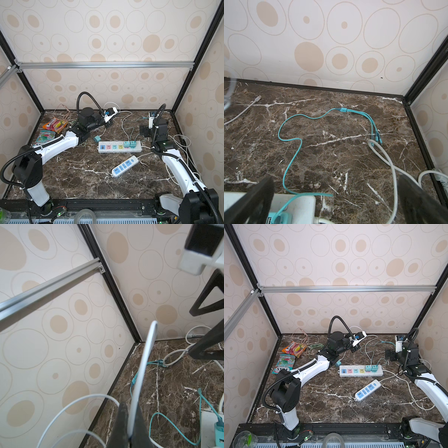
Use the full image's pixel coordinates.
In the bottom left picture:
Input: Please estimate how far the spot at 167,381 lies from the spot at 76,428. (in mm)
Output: 356 millimeters
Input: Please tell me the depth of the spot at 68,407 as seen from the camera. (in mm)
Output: 441 millimeters
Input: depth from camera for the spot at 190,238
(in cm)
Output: 11.6 centimeters
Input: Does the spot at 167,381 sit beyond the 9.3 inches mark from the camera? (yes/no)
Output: Yes
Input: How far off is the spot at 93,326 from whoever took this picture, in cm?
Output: 55.5 centimeters
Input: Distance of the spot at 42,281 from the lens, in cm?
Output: 42.4 centimeters
